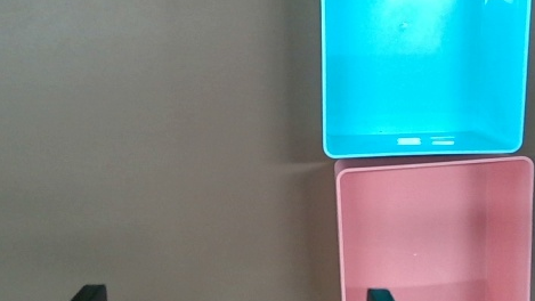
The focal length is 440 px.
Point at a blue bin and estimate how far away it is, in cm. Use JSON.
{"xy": [427, 10], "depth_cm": 59.9}
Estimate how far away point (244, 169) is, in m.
0.638
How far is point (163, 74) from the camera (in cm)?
62.0
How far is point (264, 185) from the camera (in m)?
0.641
